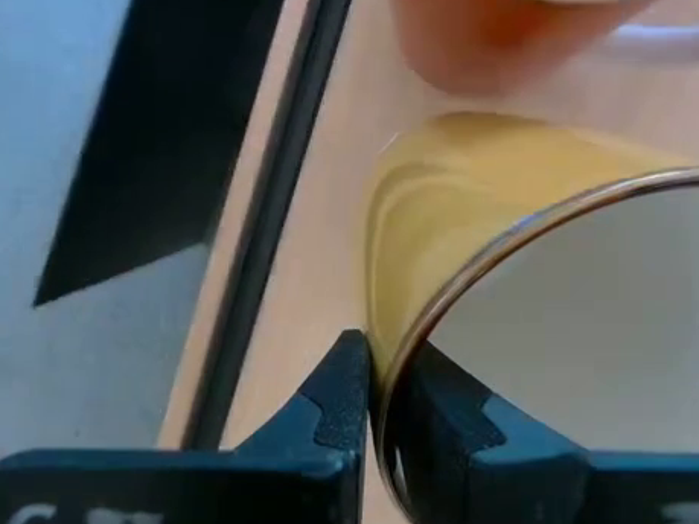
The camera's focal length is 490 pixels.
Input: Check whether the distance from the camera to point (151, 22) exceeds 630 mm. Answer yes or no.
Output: no
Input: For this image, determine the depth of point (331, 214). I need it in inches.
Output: 9.0 in
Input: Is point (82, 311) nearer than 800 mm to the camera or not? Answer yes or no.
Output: no
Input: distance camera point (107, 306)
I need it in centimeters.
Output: 108.7 cm
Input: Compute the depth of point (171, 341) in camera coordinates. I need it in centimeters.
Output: 108.8 cm
